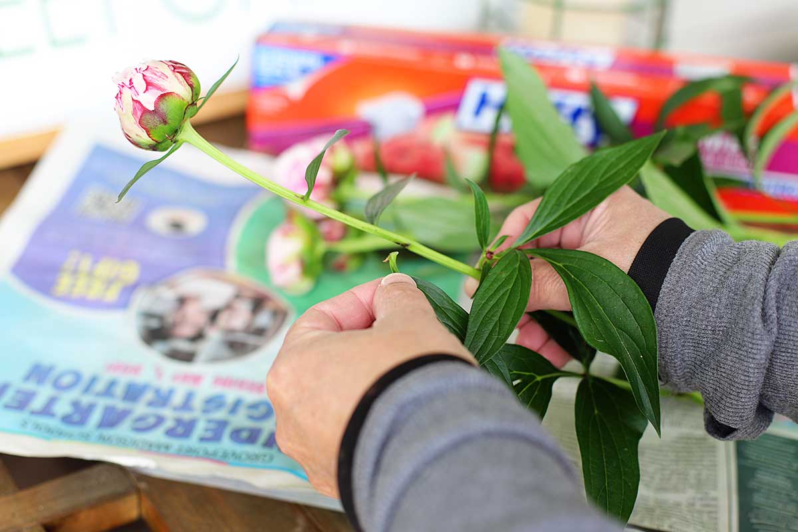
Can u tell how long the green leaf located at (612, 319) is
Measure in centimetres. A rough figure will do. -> 10
